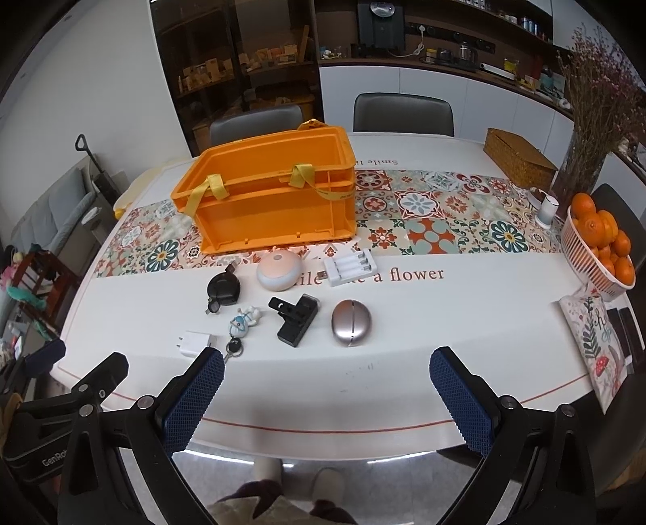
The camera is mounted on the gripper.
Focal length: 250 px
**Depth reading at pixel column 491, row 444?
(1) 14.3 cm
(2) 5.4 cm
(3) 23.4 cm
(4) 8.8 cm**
2

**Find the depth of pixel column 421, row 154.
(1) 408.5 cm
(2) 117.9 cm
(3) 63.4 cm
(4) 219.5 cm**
3

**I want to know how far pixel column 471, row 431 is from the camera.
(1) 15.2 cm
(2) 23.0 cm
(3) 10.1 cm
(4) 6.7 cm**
4

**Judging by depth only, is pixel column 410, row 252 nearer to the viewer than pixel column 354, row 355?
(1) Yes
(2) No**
2

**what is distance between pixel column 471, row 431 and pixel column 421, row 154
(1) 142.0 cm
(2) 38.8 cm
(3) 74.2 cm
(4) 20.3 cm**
3

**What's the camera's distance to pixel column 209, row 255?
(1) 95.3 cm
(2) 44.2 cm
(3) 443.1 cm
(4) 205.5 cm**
2

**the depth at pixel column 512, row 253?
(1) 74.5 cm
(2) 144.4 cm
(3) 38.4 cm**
3

